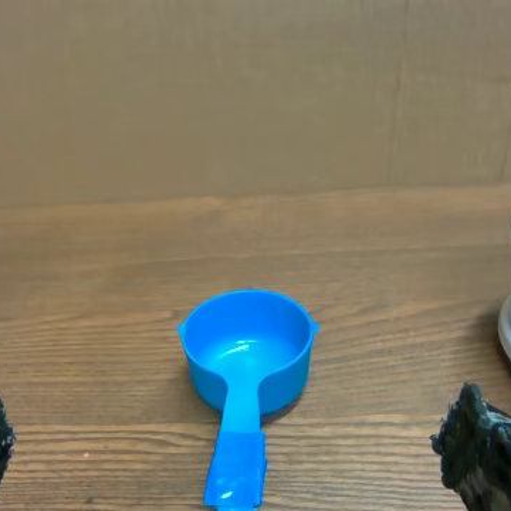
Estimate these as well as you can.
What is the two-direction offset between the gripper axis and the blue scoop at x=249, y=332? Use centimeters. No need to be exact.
1 cm to the right / 13 cm down.

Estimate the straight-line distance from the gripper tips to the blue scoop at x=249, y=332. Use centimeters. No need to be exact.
25 cm.

